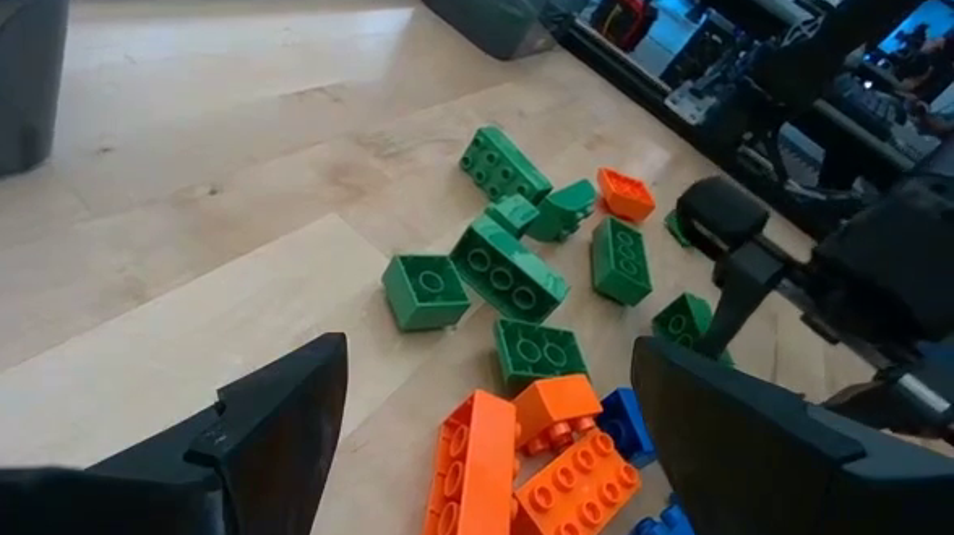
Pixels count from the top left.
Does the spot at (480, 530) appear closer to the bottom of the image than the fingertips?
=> Yes.
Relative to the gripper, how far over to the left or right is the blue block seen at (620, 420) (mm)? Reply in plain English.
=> Close to 75 millimetres right.
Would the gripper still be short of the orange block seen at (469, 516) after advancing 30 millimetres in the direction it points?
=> yes
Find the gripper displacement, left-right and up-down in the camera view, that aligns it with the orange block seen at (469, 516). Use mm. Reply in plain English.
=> Correction is 0 millimetres left and 82 millimetres down.
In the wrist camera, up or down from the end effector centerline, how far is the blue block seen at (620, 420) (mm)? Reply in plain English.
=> The blue block seen at (620, 420) is 95 millimetres down.
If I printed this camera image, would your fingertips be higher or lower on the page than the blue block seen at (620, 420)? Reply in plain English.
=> The fingertips are higher in the camera image.
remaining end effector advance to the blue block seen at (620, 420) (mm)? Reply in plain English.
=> Around 113 millimetres to go.
